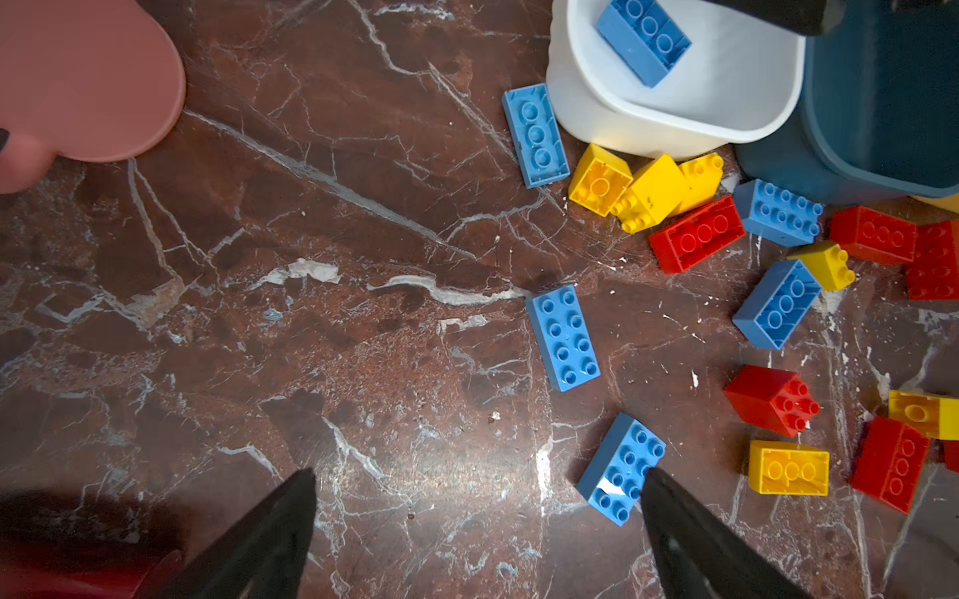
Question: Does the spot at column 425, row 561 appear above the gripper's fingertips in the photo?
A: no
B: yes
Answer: A

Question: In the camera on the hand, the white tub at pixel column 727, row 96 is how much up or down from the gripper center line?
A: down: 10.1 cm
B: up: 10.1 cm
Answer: B

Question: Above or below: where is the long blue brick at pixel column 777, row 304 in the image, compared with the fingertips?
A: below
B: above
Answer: B

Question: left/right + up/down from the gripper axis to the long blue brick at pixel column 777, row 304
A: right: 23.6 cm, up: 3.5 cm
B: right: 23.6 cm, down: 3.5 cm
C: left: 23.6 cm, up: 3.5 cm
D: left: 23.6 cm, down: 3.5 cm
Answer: B

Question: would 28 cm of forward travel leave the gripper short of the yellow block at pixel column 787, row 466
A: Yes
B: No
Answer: B

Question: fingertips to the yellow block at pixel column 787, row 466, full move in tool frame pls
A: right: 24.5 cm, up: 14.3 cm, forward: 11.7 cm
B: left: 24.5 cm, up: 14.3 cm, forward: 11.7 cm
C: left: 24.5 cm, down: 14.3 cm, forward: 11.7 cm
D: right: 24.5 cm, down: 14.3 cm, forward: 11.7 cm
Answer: D

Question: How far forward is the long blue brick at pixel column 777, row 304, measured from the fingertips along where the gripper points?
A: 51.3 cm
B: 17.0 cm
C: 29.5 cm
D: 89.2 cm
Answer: B

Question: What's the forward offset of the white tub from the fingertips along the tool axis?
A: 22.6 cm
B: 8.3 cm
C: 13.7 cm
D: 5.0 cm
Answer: A

